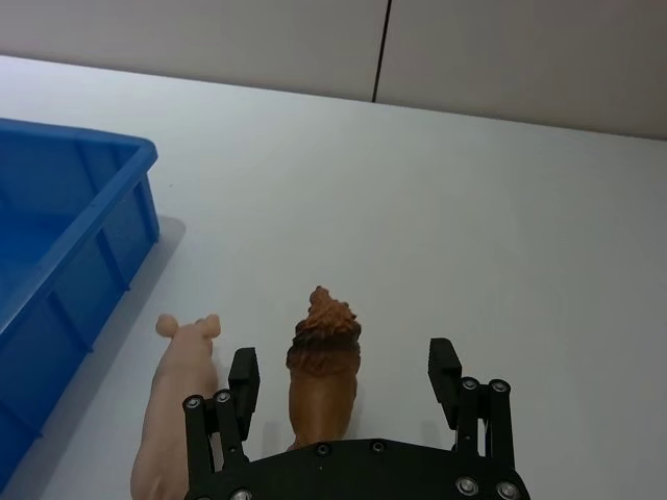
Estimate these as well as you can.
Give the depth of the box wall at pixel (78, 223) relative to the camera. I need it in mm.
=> approximately 208 mm
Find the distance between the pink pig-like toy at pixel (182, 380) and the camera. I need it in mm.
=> approximately 181 mm
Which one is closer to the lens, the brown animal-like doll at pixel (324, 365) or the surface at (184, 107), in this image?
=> the brown animal-like doll at pixel (324, 365)
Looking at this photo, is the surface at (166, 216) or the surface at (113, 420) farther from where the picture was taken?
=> the surface at (166, 216)
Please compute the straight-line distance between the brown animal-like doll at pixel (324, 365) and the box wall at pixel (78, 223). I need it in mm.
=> approximately 145 mm
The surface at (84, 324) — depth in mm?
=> approximately 224 mm
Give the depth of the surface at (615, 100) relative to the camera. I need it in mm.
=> approximately 489 mm
